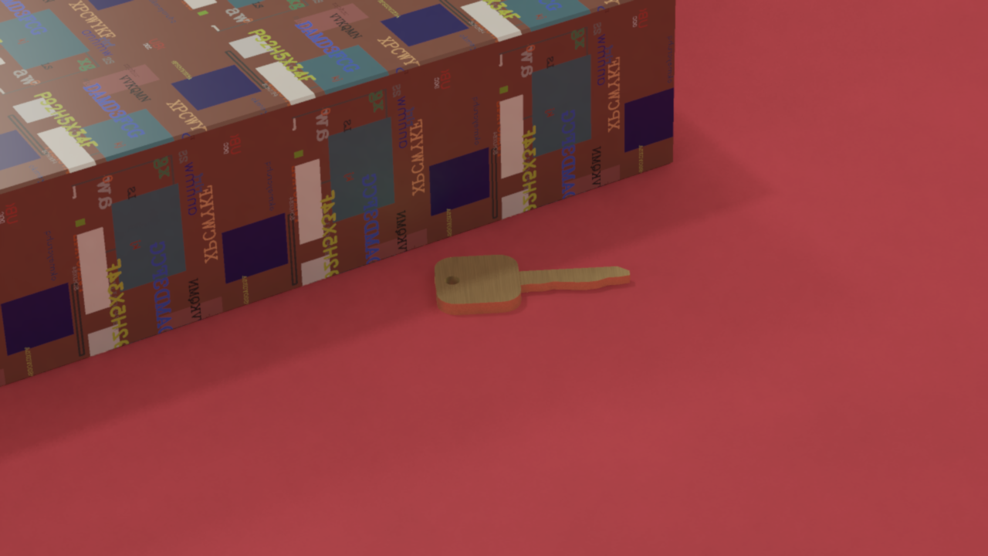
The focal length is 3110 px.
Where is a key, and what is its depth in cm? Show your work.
Location: (507, 283)
Edge pixels: (436, 287), (629, 276)
Span in the image = √((629 - 436)² + (287 - 276)²) = 193 px
Physical span ≈ 5.1 cm
Distance from the camera = focal length × physical span / span in the image = 3110 × 5.1 / 193 = 82.2 cm
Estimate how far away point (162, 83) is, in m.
0.81
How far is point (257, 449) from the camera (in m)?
0.77
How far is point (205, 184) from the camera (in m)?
0.80
